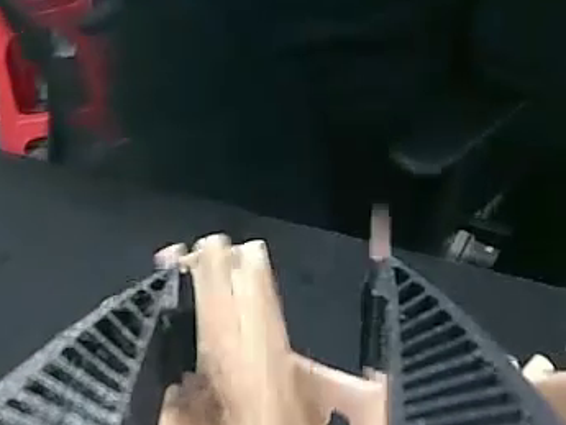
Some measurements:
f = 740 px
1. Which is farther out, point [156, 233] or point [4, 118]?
The farther one is point [4, 118].
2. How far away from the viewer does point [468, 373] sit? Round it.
10 cm.
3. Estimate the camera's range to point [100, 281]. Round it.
It's about 46 cm away.
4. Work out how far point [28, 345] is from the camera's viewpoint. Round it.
About 43 cm from the camera.
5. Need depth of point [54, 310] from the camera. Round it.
About 45 cm from the camera.
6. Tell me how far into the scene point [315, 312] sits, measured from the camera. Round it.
I'd estimate 43 cm.
